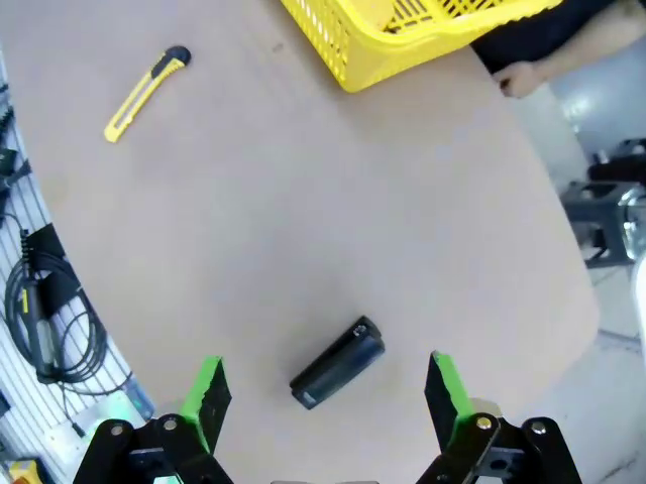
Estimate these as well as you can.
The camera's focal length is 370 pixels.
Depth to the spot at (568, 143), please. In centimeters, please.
About 148.1 centimetres from the camera.
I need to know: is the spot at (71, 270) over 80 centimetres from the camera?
no
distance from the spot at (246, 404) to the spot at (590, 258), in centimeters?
Around 148.4 centimetres, point to point.
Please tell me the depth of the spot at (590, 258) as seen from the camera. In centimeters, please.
Around 124.8 centimetres.
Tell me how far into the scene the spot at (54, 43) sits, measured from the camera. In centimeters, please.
Close to 36.3 centimetres.
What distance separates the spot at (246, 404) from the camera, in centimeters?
Roughly 40.2 centimetres from the viewpoint.
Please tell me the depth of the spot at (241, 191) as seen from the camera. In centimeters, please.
The depth is 39.8 centimetres.
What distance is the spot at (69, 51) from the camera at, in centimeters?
Somewhere near 36.7 centimetres.
